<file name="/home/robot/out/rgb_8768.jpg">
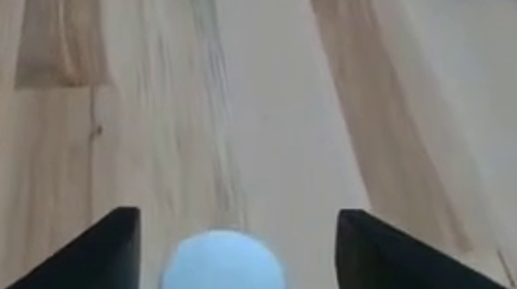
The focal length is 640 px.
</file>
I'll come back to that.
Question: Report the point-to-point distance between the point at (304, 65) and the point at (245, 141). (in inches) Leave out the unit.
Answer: 2.0

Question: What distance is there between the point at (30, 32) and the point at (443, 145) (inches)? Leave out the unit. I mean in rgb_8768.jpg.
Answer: 7.0

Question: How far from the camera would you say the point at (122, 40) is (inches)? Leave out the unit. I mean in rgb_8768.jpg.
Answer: 10.7

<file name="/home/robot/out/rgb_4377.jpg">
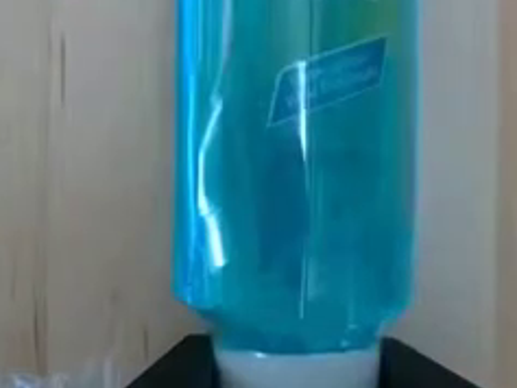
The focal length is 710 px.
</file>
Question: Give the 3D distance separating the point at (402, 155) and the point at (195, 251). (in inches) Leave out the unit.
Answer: 1.1

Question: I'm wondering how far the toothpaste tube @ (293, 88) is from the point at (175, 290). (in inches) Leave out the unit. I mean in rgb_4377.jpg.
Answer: 1.2

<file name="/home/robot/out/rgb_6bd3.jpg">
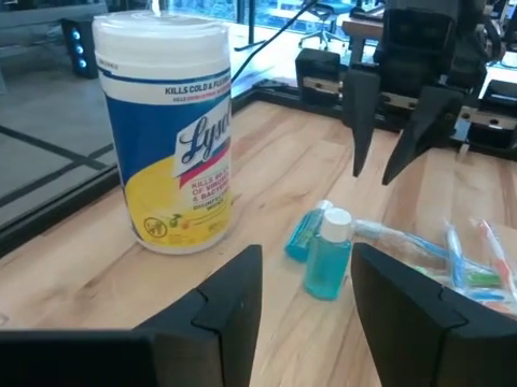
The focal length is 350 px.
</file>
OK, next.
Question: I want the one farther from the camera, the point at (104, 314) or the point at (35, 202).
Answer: point at (35, 202)

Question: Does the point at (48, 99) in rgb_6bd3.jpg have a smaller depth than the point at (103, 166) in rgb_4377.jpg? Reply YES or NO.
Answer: NO

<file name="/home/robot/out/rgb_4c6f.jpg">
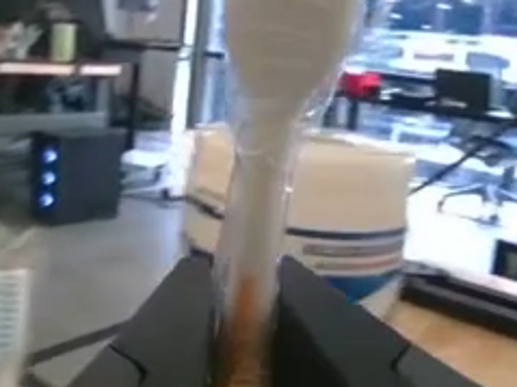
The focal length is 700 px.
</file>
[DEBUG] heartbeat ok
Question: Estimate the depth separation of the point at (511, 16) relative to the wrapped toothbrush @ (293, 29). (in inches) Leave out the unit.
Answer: 180.9

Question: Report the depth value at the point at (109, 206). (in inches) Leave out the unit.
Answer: 158.8

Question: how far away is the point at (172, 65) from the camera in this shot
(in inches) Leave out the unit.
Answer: 203.1

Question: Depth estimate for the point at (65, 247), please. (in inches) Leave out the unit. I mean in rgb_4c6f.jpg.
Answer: 137.2

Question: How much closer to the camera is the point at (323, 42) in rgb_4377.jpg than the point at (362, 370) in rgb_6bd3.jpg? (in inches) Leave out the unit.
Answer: 7.1

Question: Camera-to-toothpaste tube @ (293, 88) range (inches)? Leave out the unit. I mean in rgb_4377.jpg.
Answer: 3.4

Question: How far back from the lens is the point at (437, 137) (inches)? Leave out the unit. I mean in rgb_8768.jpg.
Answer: 10.0

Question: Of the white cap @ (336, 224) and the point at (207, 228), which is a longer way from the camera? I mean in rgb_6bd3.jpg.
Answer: point at (207, 228)

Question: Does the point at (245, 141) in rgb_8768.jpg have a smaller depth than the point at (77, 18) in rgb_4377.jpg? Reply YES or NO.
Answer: NO

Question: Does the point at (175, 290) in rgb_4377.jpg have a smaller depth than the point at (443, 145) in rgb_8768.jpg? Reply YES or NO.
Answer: YES

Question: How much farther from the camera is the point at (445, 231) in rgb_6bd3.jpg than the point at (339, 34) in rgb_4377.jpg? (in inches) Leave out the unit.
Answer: 12.6

